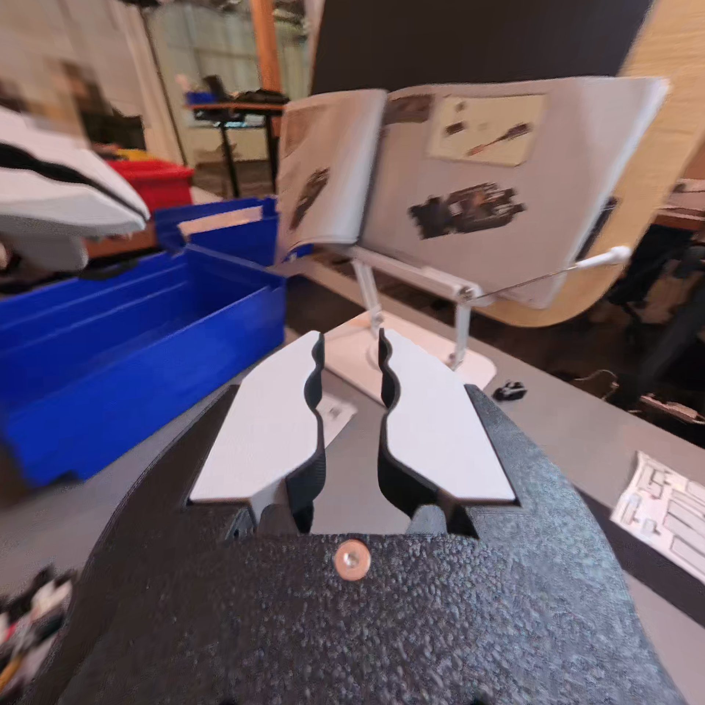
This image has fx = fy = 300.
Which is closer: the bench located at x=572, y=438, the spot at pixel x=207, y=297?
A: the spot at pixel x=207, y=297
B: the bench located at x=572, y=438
B: the bench located at x=572, y=438
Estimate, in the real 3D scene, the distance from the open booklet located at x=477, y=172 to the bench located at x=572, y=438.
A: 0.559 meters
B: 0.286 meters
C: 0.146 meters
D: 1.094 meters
B: 0.286 meters
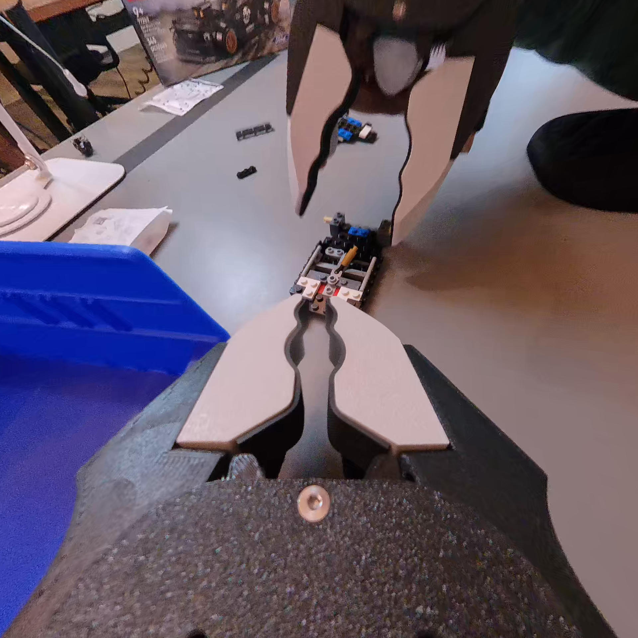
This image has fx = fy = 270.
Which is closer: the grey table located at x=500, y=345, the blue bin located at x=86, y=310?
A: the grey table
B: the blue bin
B: the blue bin
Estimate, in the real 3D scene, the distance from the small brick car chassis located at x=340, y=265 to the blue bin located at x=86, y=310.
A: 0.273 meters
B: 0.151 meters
B: 0.151 meters
